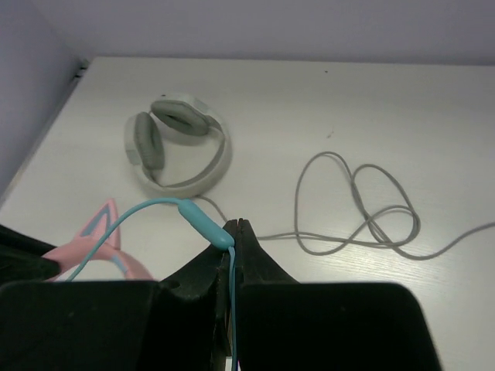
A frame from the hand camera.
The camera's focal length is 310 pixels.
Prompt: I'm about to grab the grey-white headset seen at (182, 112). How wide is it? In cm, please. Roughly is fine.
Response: Somewhere near 18 centimetres.

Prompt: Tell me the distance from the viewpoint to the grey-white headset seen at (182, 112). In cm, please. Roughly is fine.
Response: I'd estimate 54 centimetres.

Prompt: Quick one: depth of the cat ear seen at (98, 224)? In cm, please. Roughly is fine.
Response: 26 centimetres, roughly.

